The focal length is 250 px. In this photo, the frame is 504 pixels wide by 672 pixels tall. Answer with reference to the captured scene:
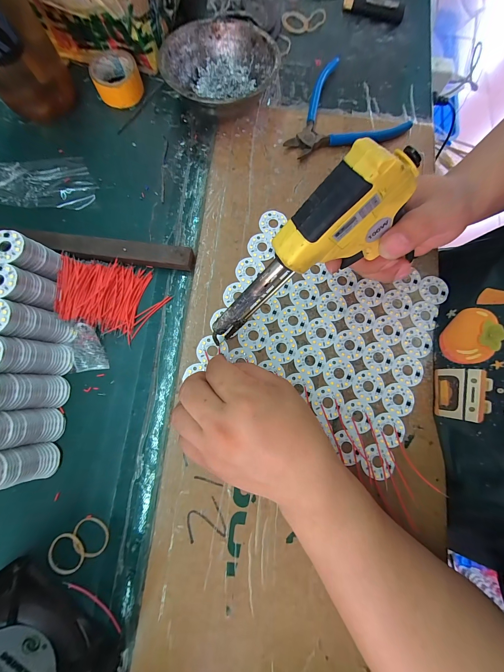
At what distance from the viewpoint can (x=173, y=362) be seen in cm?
25.4

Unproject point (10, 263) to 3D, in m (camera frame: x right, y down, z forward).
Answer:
(-0.205, -0.062, 0.216)

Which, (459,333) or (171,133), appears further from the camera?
(171,133)

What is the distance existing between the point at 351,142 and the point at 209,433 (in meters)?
0.351

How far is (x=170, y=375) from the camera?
0.251 m

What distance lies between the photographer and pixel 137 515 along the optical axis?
0.750 feet

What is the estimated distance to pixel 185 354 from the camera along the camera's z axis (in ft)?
0.825

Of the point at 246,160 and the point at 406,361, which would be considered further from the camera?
the point at 246,160

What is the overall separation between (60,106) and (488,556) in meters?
0.661

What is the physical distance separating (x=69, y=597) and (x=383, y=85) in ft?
2.091

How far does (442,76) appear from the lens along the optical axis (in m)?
0.399

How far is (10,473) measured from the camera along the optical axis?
0.667 feet

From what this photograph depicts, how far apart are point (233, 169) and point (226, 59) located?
14.9cm

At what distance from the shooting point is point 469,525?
230 millimetres

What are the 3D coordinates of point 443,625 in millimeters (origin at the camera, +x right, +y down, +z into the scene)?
(113, 170, 149)

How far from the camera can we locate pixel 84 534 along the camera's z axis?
0.736ft

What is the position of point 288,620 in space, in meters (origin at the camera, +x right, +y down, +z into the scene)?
(0.031, 0.238, 0.212)

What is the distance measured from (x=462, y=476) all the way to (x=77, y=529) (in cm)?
34.0

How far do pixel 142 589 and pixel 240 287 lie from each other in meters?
0.285

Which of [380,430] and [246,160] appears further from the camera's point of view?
[246,160]

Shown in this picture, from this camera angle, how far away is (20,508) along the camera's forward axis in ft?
0.750
